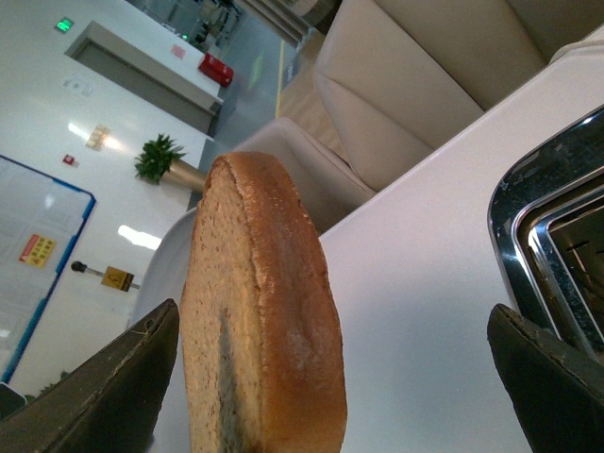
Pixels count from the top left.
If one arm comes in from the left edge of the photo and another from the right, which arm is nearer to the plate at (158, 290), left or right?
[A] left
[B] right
A
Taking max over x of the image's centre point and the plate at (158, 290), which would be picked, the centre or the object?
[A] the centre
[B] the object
A
